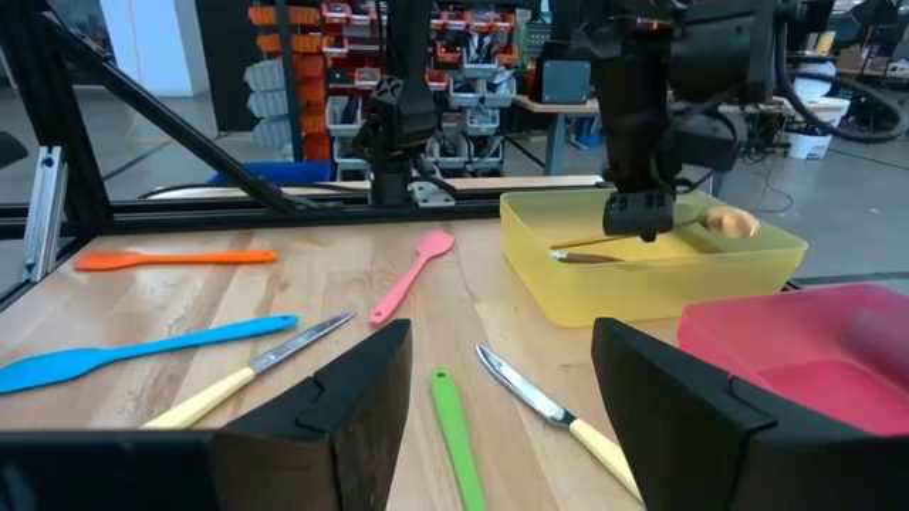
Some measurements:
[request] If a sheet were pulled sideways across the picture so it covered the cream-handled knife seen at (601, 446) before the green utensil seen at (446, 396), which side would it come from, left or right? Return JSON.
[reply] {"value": "right"}
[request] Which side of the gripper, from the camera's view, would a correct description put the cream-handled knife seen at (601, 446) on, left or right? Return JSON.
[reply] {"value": "right"}
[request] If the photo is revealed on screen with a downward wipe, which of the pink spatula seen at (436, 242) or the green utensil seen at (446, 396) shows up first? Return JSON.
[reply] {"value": "the pink spatula"}
